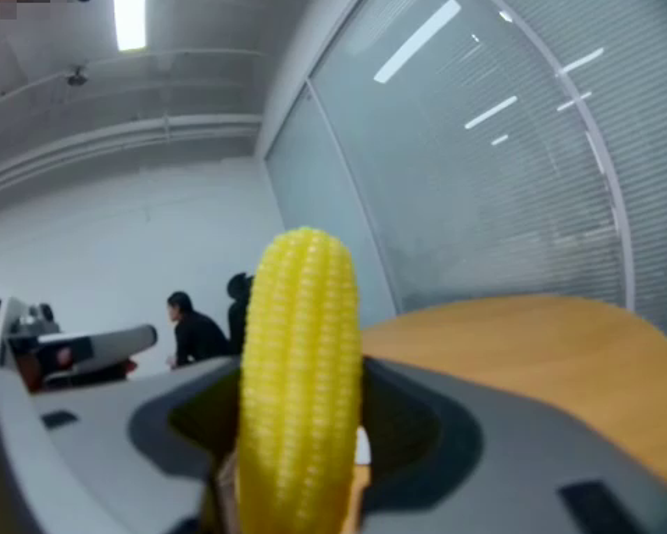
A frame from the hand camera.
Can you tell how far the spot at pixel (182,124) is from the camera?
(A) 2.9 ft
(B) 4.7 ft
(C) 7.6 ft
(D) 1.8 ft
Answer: B
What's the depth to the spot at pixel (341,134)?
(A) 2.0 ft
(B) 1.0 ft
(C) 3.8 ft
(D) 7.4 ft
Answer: C
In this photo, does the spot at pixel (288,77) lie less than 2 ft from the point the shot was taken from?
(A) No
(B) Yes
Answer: A
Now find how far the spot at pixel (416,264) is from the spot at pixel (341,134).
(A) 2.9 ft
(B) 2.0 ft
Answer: A
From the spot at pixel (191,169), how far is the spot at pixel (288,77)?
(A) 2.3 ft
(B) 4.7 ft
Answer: B
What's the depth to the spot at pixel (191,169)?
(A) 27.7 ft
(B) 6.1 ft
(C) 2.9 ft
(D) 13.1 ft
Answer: B
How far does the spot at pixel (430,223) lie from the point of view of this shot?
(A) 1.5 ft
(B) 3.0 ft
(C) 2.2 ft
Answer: B
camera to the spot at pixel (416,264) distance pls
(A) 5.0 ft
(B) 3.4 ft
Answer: B
